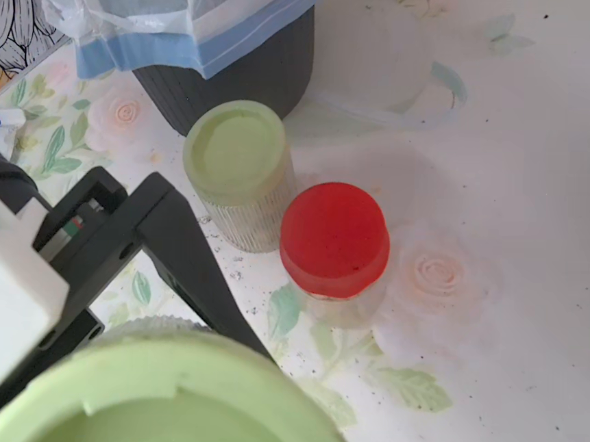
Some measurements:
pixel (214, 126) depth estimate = 36.1 cm
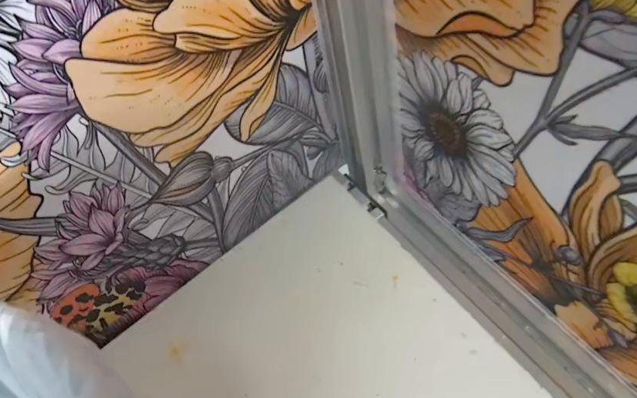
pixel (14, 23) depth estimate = 28.2 cm
